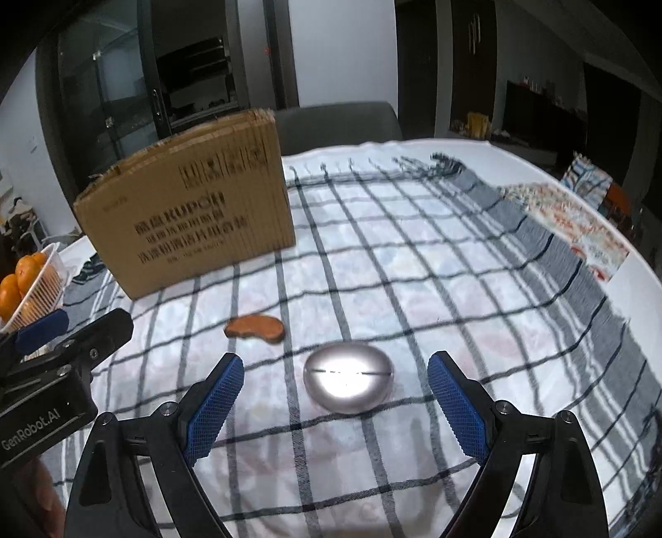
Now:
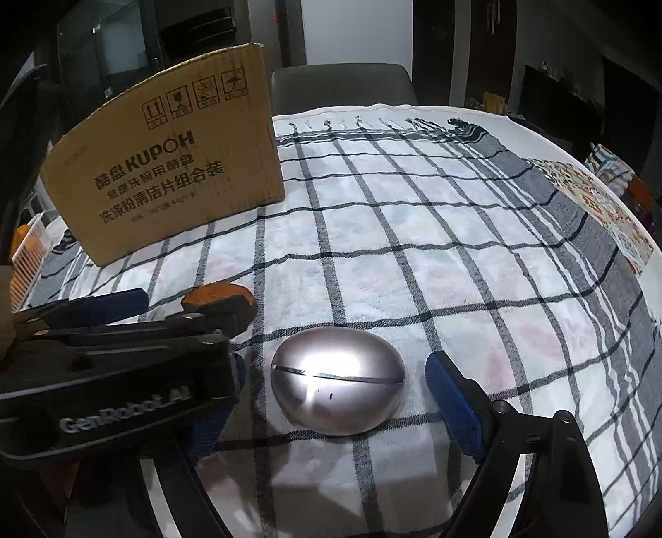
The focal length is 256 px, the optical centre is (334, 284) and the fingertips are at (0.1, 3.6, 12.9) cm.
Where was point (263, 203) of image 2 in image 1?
[278, 248]
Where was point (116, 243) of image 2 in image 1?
[150, 279]
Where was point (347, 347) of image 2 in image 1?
[354, 355]
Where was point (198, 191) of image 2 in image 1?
[226, 240]
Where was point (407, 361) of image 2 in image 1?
[395, 362]
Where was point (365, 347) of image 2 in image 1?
[367, 354]
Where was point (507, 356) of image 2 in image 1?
[471, 357]
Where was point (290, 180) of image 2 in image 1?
[298, 228]
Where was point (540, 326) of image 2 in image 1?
[500, 334]
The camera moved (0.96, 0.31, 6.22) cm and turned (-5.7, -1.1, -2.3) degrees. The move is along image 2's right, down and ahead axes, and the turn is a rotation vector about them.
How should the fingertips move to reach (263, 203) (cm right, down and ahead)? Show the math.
Same point in image 1: (278, 248)
Lens distortion: too large to triangulate
Depth ≈ 22.4 cm
Right of the camera ≈ -6.6 cm
Down from the camera ≈ -7.6 cm
Offset = (right, down, depth) - fingertips = (-6.6, -7.6, 22.4) - (0.1, 3.6, 12.9) = (-6.7, -11.2, 9.5) cm
Between the fingers? no
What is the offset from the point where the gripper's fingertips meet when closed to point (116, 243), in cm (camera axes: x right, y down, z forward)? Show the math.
Same point in image 1: (150, 279)
Lens distortion: too large to triangulate
Depth ≈ 18.6 cm
Right of the camera ≈ -22.1 cm
Down from the camera ≈ -4.2 cm
Offset = (right, down, depth) - fingertips = (-22.1, -4.2, 18.6) - (0.1, 3.6, 12.9) = (-22.2, -7.8, 5.7) cm
Between the fingers? no
